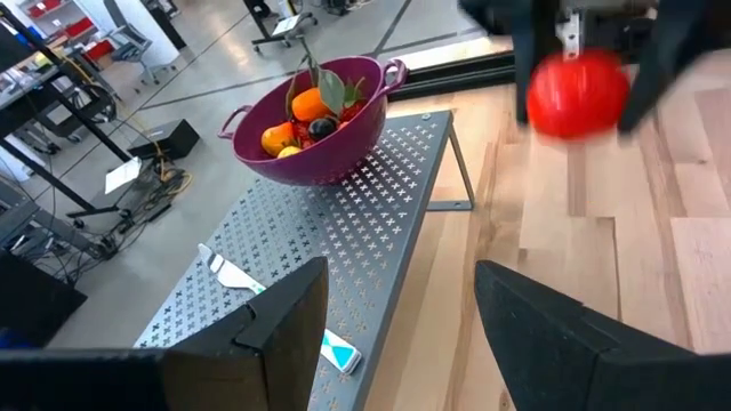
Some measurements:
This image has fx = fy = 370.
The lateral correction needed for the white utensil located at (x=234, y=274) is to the left.
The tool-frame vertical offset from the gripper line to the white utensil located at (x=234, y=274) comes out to 10.5 cm down.
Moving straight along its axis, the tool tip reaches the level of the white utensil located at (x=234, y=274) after 18.0 cm.
